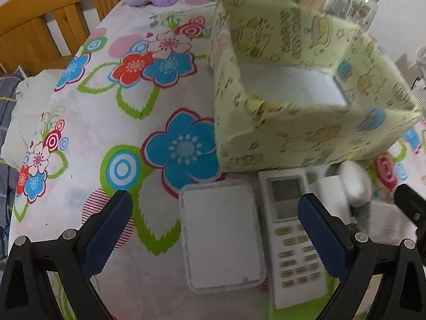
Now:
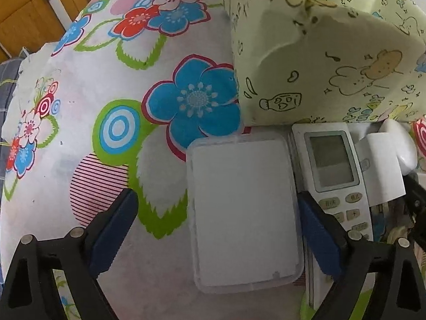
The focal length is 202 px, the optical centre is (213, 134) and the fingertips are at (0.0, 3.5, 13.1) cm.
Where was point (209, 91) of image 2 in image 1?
[195, 142]
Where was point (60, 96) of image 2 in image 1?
[67, 134]
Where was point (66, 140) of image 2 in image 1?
[76, 175]
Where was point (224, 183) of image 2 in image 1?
[206, 216]
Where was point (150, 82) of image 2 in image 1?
[147, 131]
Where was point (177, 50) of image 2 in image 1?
[169, 102]
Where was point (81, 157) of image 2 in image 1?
[90, 191]
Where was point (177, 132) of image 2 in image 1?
[170, 175]
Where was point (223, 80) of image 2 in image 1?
[206, 133]
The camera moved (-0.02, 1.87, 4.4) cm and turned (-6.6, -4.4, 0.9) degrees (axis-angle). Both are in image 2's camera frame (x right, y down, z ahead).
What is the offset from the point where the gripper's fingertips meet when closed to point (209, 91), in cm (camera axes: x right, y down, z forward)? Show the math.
Match in image 1: (195, 142)
Lens distortion: small
Without the rotation = (195, 142) rotated by (6.6, 4.4, -0.9) degrees = (211, 119)
Parallax in y = 119 - 91 = 28 px
Pixels from centre = 119 - 134 = -15 px
Depth = (focal length * move down - pixels from centre * move ahead) / parallax = (202 * 1.87 - (-15) * 4.4) / 28 = (377.74 - (-66)) / 28 = 443.74 / 28 = 15.8 cm
Right of the camera = (x - centre x) * depth / focal length = (209 - 213) * 15.8 / 202 = -0.3 cm
Down from the camera = (y - centre y) * depth / focal length = (91 - 134) * 15.8 / 202 = -3.4 cm
Offset = (right, down, depth) - fingertips = (-0.3, -3.4, 15.8) - (0.0, 3.5, 13.1) = (-0.3, -6.9, 2.7) cm
Would the fingertips close on that exact spot? no
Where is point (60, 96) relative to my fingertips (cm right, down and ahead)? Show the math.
Match in image 1: (67, 134)
Lens distortion: too large to triangulate
Depth ≈ 16.2 cm
Right of the camera ≈ -15.9 cm
Down from the camera ≈ -3.9 cm
Offset = (right, down, depth) - fingertips = (-15.9, -3.9, 16.2) - (0.0, 3.5, 13.1) = (-15.9, -7.4, 3.1) cm
Would the fingertips close on that exact spot? no
